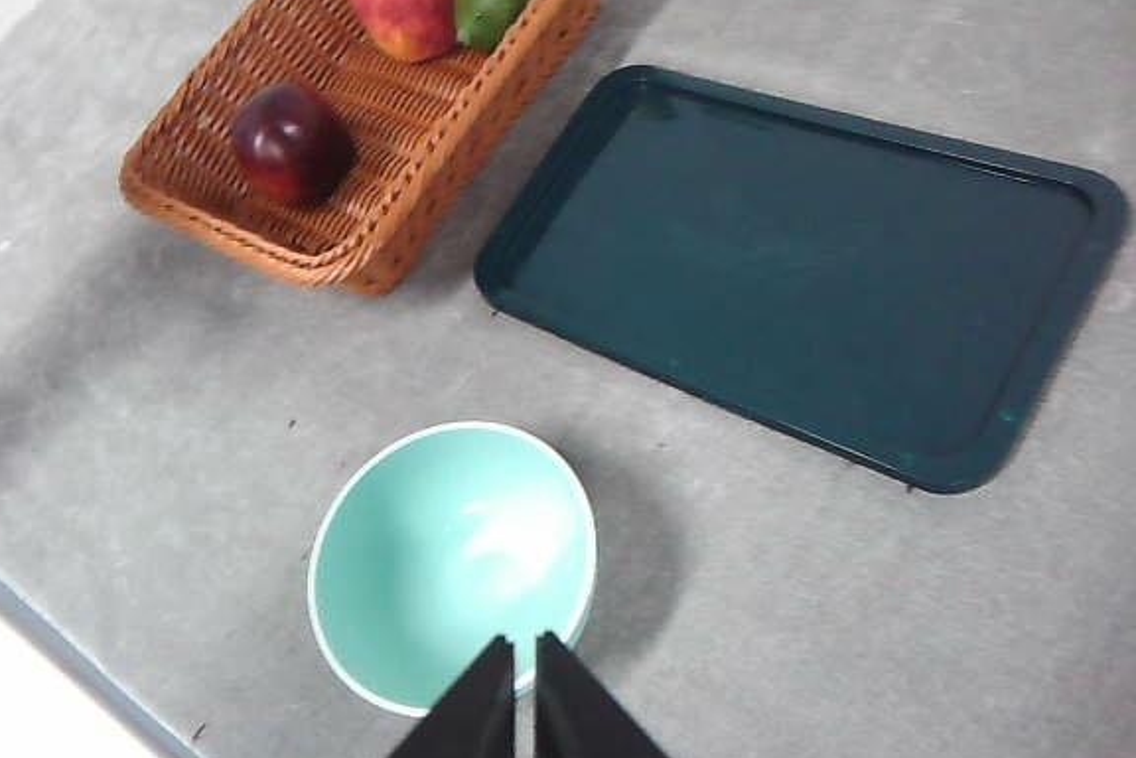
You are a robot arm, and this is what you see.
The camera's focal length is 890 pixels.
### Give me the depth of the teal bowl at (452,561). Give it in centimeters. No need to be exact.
It's about 40 centimeters away.

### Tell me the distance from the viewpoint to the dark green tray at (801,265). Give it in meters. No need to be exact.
It's roughly 0.41 meters from the lens.

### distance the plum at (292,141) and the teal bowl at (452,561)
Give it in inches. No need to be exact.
~10 inches

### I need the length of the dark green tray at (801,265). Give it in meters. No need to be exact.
I'd guess 0.27 meters.

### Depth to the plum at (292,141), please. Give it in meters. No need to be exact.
Close to 0.49 meters.

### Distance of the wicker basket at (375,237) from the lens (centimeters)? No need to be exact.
Roughly 43 centimeters.

